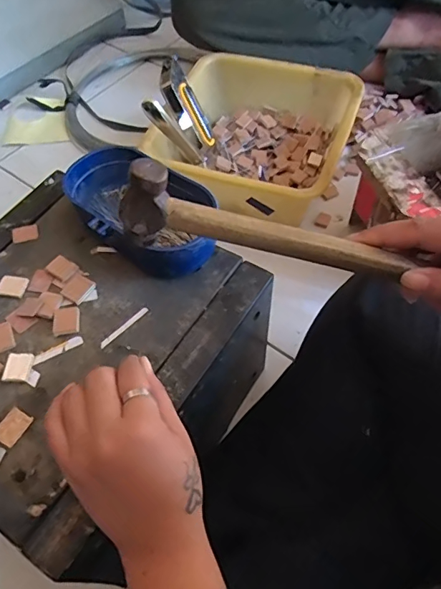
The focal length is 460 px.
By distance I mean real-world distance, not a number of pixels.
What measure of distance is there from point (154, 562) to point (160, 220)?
188 millimetres

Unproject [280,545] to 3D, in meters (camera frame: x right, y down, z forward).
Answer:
(0.052, 0.220, 0.400)

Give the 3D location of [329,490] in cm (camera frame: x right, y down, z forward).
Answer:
(9.8, 17.5, 40.9)

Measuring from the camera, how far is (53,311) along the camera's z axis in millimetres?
393

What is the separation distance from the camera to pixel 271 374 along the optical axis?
574 millimetres

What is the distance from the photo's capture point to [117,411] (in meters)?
0.26

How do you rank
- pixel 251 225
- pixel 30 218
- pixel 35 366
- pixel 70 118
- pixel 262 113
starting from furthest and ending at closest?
pixel 70 118
pixel 262 113
pixel 30 218
pixel 35 366
pixel 251 225

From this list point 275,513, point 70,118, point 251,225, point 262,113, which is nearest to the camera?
point 251,225

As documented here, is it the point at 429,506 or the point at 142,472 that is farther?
the point at 429,506

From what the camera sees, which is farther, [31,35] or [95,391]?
[31,35]

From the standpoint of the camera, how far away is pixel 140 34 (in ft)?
3.41

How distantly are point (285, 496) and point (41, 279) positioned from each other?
0.30m

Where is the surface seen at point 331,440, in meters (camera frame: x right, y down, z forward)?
(0.101, 0.133, 0.416)

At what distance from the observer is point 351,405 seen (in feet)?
1.35

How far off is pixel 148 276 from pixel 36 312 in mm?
100

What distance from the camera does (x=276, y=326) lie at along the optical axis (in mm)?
608

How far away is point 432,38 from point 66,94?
2.249ft

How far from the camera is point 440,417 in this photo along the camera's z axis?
0.38 m

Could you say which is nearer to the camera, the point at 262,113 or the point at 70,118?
the point at 262,113

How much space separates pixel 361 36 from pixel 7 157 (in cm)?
66.9

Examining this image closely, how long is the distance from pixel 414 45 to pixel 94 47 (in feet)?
2.15

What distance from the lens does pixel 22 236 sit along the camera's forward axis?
44.7 cm

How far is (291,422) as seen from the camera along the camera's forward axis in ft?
1.40
